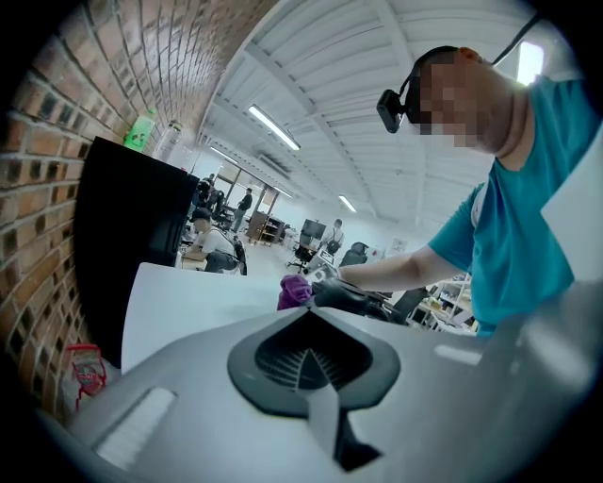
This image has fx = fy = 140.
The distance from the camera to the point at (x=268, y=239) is 4.51 m.
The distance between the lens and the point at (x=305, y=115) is 1.84 m.
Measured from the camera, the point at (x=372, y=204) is 4.06 m away.
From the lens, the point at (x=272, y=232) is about 4.49 m away.
